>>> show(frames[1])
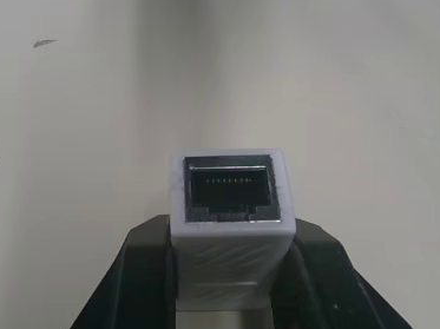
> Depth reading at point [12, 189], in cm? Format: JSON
{"result_cm": 11.4}
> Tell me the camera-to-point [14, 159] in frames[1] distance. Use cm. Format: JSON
{"result_cm": 11.9}
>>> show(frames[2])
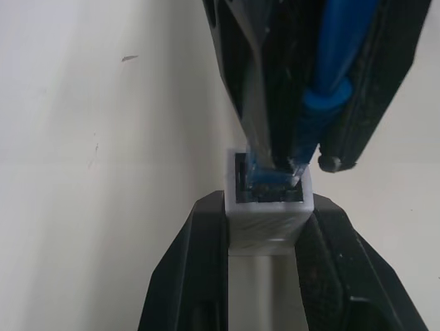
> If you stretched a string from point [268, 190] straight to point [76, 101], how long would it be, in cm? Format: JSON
{"result_cm": 9.5}
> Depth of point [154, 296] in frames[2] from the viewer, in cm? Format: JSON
{"result_cm": 6.0}
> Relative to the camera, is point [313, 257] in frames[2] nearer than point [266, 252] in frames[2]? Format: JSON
{"result": true}
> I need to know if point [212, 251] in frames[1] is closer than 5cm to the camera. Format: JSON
{"result": false}
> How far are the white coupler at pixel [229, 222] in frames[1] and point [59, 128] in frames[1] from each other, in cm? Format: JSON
{"result_cm": 7.0}
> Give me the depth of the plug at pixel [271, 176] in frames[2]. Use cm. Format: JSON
{"result_cm": 6.9}
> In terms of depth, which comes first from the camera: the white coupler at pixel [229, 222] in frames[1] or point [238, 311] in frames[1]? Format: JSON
{"result": "white coupler at pixel [229, 222] in frames[1]"}
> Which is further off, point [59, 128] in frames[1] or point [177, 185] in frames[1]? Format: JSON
{"result": "point [59, 128] in frames[1]"}
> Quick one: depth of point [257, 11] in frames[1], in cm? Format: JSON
{"result_cm": 15.8}
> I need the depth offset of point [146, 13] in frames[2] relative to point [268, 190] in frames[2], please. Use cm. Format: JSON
{"result_cm": 8.2}
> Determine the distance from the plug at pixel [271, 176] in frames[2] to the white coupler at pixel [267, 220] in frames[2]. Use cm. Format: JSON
{"result_cm": 1.4}
